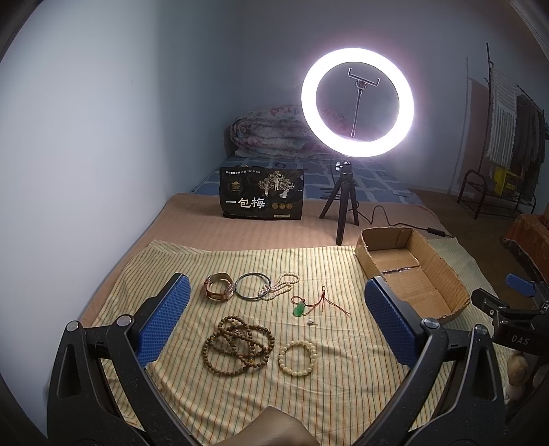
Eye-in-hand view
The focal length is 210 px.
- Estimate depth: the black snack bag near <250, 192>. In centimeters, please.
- 58.5 centimeters.
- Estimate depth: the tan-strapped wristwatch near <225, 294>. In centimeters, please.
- 35.3 centimeters.
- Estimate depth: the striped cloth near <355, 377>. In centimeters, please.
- 22.6 centimeters.
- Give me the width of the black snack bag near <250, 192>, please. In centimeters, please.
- 14.8 centimeters.
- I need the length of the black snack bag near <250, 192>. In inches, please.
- 9.2 inches.
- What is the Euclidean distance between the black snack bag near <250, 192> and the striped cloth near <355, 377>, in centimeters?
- 50.5 centimeters.
